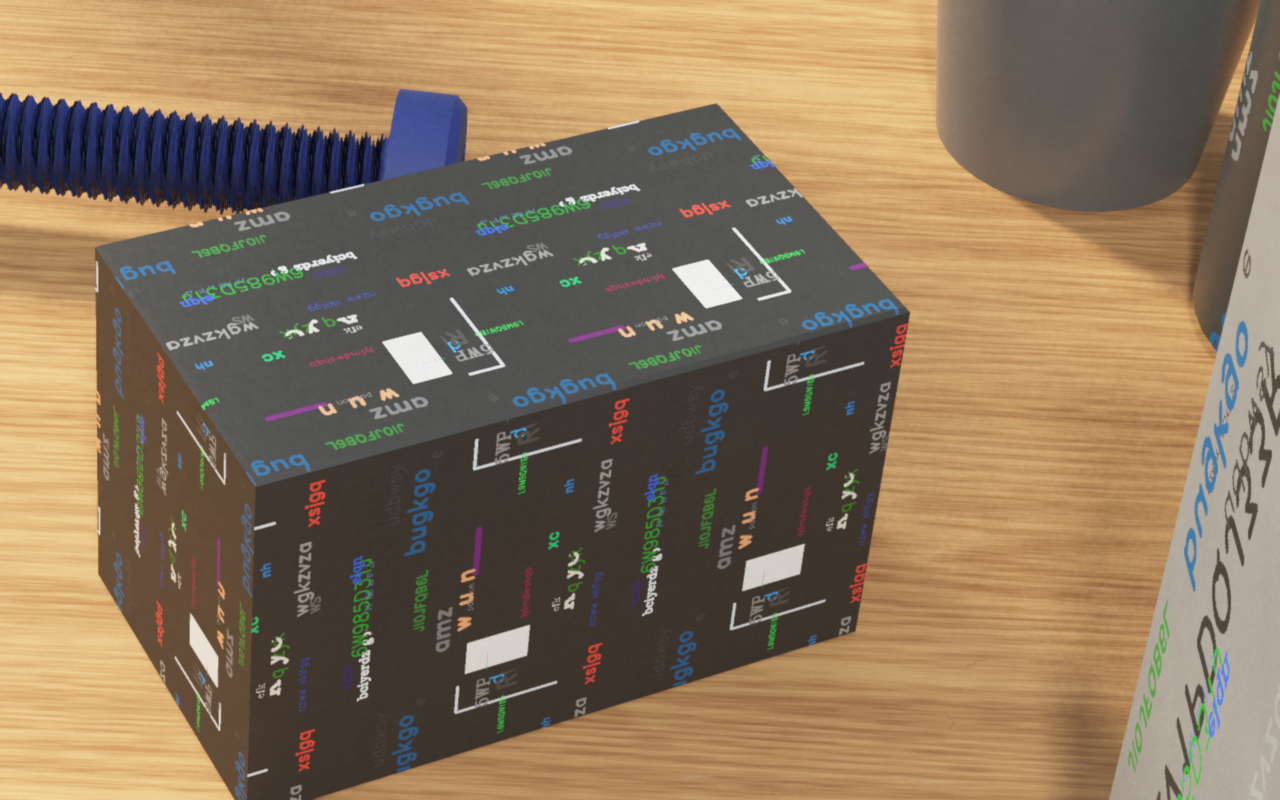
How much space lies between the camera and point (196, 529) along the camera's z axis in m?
0.575

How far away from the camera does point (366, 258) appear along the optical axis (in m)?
0.590

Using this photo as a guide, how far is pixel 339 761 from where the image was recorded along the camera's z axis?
0.591 meters

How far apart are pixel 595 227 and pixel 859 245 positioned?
14.1 cm

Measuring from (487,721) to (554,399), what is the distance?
6.8cm

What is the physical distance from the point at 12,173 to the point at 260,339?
0.146 metres

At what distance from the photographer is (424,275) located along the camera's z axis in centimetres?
58.8

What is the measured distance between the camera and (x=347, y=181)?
696 millimetres

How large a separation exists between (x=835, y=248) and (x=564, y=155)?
5.2 centimetres

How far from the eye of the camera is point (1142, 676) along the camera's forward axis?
0.514 meters

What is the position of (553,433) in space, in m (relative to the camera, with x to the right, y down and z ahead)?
(-0.014, 0.005, 0.569)

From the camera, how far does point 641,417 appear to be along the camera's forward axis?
0.577m

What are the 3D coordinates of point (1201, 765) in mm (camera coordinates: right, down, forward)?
(76, 49, 479)

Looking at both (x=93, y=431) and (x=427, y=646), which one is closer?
(x=427, y=646)

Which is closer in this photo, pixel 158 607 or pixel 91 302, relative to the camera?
pixel 158 607

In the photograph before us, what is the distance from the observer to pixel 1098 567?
0.660 m

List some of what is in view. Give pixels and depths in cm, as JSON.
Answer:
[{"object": "bolt", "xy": [214, 153], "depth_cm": 69.4}]

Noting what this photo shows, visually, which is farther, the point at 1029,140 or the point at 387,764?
the point at 1029,140
